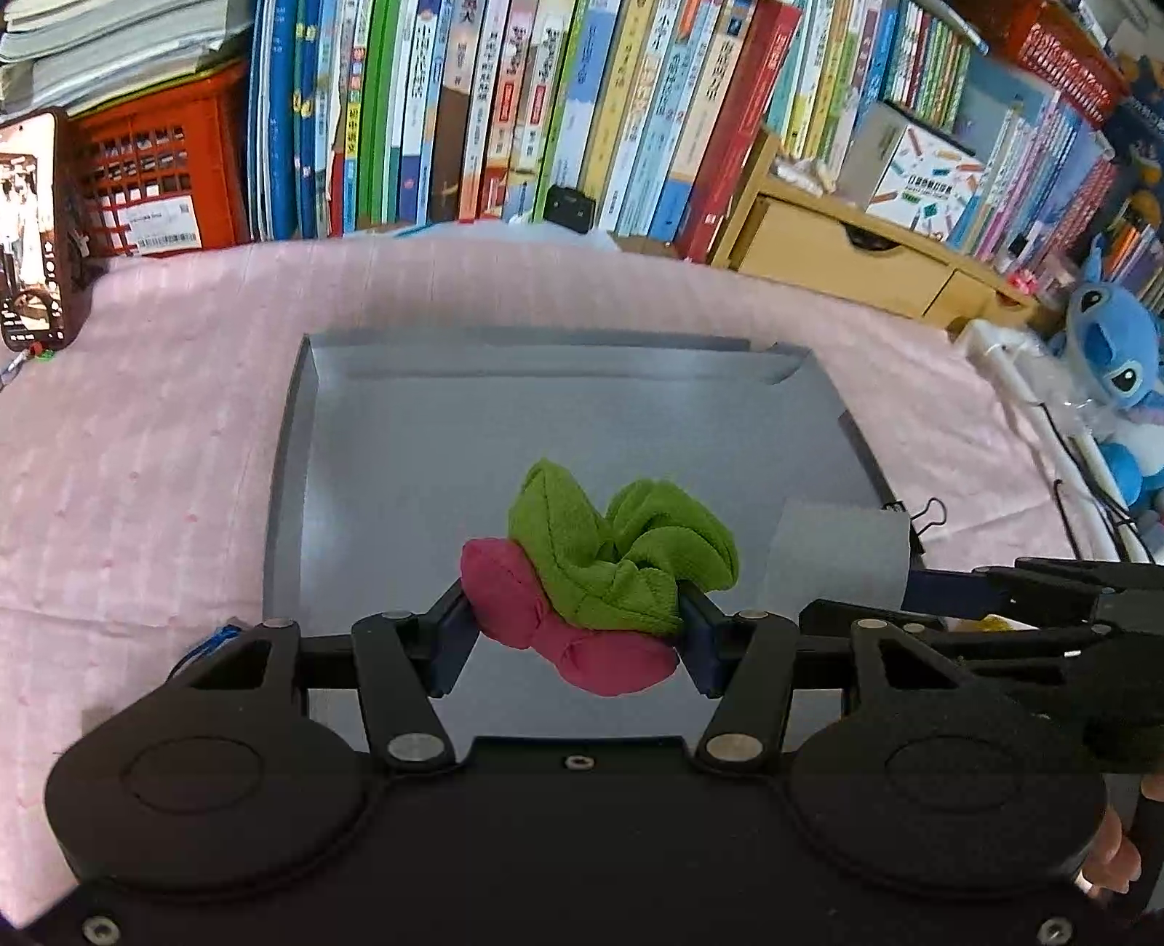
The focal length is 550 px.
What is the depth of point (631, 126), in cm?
34.9
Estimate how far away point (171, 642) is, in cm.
16.5
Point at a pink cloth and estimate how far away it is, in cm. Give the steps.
Pixel: (499, 579)
Endpoints: (460, 562), (648, 686)
Size in pixels = sqrt((648 - 460)^2 + (686 - 562)^2) = 225 px
Real size ≈ 5.5 cm
Distance from the camera = focal length * real size / size in pixels = 550 * 5.5 / 225 = 13.4 cm
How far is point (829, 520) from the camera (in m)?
0.19
